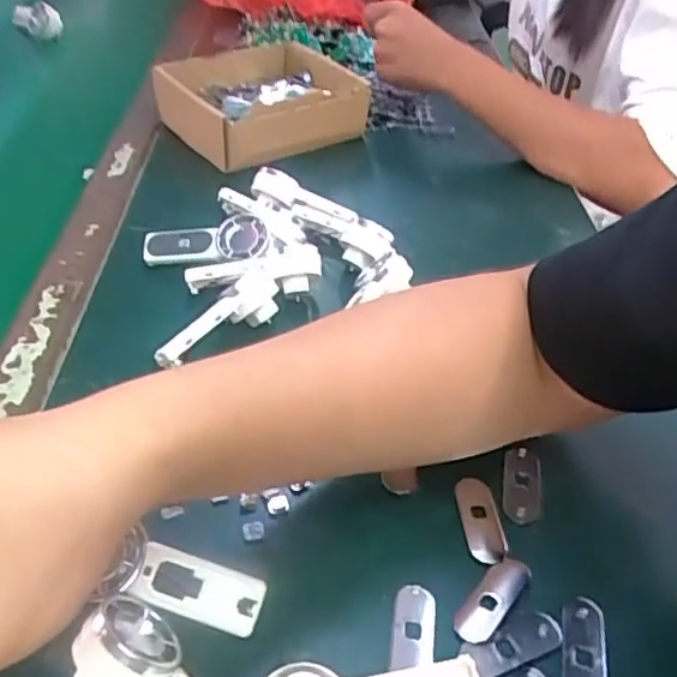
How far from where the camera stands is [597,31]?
0.744 metres

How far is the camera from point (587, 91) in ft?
2.591

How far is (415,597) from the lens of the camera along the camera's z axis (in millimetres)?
327

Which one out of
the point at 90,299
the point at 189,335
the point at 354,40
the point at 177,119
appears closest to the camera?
the point at 189,335

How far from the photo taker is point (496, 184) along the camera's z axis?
65.8cm

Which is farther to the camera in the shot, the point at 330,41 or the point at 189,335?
the point at 330,41

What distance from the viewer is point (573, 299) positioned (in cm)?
32.3

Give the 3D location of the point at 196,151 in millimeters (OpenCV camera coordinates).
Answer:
(-131, -172, 638)

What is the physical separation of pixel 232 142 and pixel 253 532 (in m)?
0.383

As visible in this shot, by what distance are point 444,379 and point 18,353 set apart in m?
0.270

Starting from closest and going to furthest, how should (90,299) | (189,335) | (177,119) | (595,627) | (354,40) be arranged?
(595,627), (189,335), (90,299), (177,119), (354,40)

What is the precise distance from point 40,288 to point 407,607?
0.338 metres

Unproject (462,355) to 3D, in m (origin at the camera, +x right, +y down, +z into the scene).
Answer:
(0.057, 0.008, 0.319)

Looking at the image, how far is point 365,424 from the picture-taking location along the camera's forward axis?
31.2 cm

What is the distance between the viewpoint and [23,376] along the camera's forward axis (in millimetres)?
418

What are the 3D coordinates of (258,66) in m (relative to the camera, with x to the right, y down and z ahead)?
(-0.081, -0.274, 0.700)

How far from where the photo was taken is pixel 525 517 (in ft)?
1.201

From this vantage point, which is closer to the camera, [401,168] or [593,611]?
[593,611]

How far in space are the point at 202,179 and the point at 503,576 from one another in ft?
1.376

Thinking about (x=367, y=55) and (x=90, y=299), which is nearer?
(x=90, y=299)

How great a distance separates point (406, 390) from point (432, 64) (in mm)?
483

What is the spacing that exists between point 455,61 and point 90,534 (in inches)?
24.49

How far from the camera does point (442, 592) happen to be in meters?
0.332
